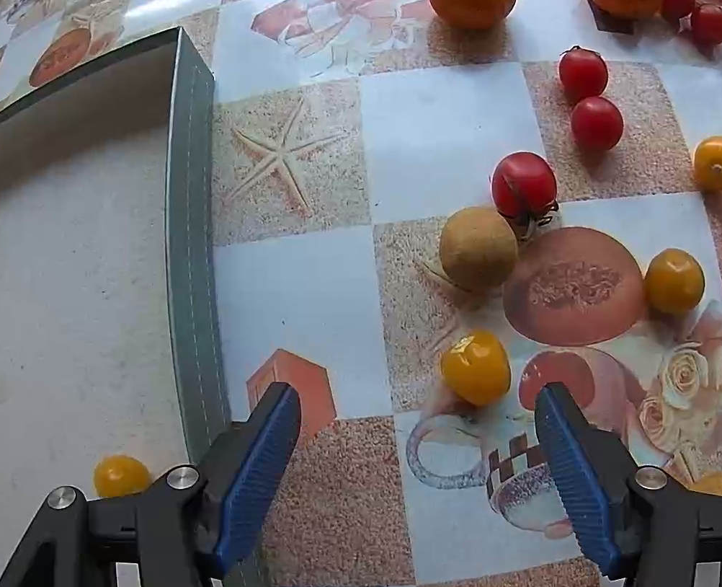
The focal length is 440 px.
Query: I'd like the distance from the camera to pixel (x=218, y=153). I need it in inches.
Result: 6.6
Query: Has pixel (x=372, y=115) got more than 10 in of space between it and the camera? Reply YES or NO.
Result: NO
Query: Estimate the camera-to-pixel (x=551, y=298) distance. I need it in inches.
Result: 5.6
